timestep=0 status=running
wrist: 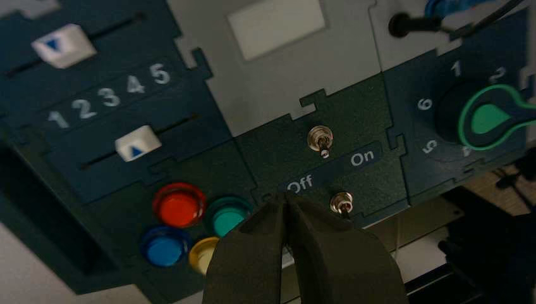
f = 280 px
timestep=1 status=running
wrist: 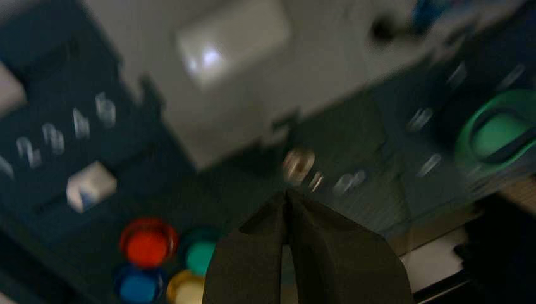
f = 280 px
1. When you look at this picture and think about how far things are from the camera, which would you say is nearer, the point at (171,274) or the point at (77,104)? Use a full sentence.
Between the point at (171,274) and the point at (77,104), the one that comes first in depth is the point at (77,104).
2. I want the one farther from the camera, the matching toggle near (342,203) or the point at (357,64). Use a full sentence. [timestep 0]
As for the matching toggle near (342,203) and the point at (357,64), the farther away is the matching toggle near (342,203).
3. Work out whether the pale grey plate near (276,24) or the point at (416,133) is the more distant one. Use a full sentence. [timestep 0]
Looking at the pale grey plate near (276,24) and the point at (416,133), the one further back is the point at (416,133).
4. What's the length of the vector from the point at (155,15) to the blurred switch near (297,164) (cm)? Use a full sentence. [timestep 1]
The distance of the point at (155,15) from the blurred switch near (297,164) is about 10.0cm.
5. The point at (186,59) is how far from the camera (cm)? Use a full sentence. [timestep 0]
The camera sees the point at (186,59) at a depth of 14.5cm.
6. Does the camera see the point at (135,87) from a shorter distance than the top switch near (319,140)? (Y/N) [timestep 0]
Y
